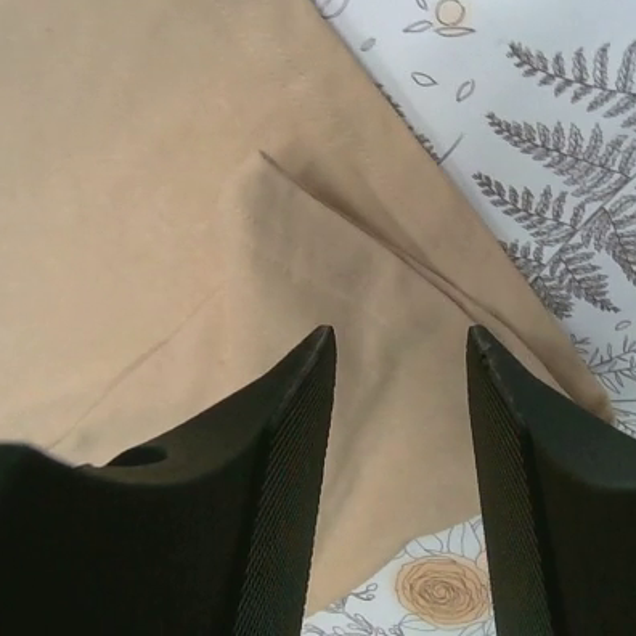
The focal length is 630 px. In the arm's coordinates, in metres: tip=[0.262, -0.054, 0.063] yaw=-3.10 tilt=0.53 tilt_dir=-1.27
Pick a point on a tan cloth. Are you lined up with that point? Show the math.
Tan cloth: at (103, 40)
Going straight down, the gripper lands at: (427, 258)
Gap right in the picture ≈ -0.098 m
Gap up in the picture ≈ 0.065 m
Picture right, in the arm's axes = (cos(yaw), sin(yaw)) = (cos(-3.10), sin(-3.10)) = (-0.999, -0.042)
Picture up, in the arm's axes = (-sin(yaw), cos(yaw)) = (0.042, -0.999)
Move = gap right · picture right + gap up · picture up = -0.098 · (-0.999, -0.042) + 0.065 · (0.042, -0.999) = (0.101, -0.061) m
Goal = tip + move = (0.262, -0.054) + (0.101, -0.061) = (0.363, -0.115) m
Length of the move = √(0.101² + (-0.061)²) = 0.118 m
Lined up (within 0.02 m)? 0.118 ≥ 0.02, so no
